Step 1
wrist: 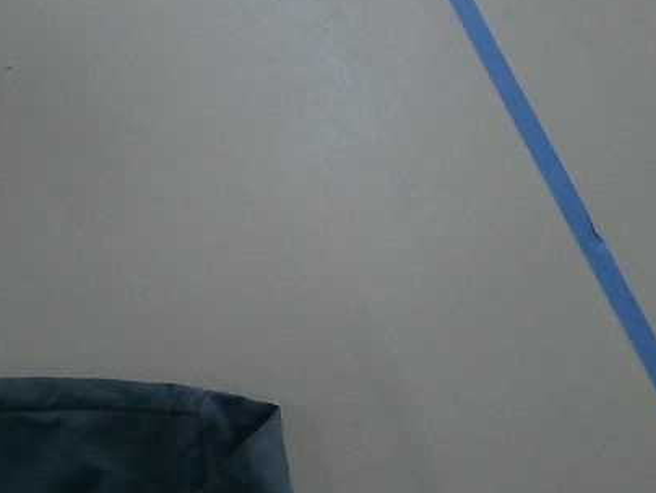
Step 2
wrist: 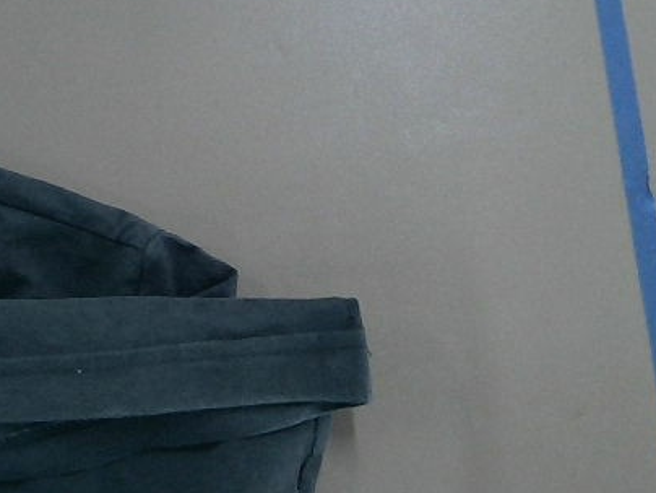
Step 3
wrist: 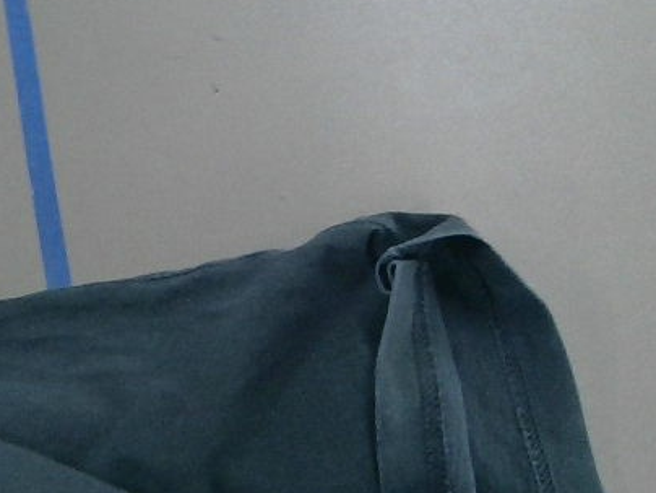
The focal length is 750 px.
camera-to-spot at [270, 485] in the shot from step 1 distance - 30 cm.
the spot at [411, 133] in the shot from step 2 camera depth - 30 cm.
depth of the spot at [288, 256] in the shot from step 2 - 29 cm.
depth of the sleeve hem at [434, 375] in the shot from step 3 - 24 cm.
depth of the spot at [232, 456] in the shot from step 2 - 26 cm.
